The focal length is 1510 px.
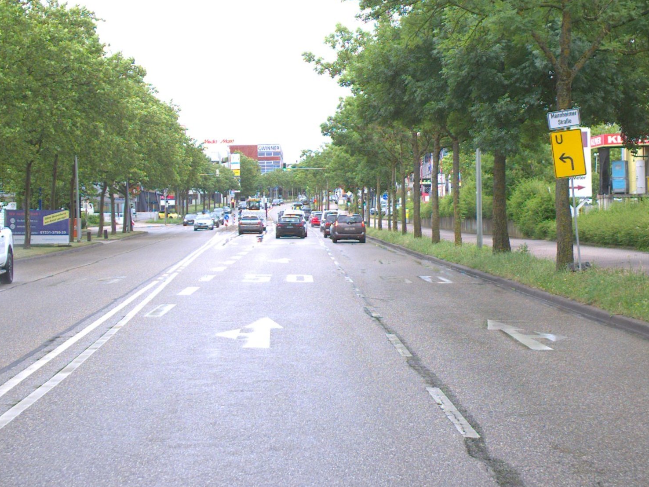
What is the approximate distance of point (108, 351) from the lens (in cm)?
1675

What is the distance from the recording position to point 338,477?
8.85 meters

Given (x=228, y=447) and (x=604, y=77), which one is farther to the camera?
(x=604, y=77)

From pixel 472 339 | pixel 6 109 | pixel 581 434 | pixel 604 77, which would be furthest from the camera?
pixel 6 109

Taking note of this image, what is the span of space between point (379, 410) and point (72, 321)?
34.4 ft

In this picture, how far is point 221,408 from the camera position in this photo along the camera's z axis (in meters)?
11.9

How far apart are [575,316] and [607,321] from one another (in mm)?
687

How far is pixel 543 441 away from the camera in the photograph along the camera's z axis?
10.4 meters

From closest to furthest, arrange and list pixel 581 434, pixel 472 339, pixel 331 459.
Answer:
1. pixel 331 459
2. pixel 581 434
3. pixel 472 339

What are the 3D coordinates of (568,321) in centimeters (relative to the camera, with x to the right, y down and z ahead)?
(358, 113, 2213)

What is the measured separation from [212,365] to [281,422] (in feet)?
13.9

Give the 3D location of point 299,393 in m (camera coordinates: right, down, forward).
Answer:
(-0.22, 1.30, 13.23)

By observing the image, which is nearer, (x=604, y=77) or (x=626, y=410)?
(x=626, y=410)

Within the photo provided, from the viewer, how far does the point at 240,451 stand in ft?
32.3

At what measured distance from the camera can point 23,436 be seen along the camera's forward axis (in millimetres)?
10304

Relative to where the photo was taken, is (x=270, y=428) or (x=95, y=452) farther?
(x=270, y=428)

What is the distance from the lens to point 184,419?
11.3 m

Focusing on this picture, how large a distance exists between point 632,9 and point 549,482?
21.5 metres

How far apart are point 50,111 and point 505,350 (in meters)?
46.5

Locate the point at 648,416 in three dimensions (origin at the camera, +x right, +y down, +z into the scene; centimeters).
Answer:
(250, 133, 1166)

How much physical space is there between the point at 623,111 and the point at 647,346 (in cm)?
1956

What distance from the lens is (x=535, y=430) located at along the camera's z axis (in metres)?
10.9

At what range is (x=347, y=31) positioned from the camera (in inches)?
2651
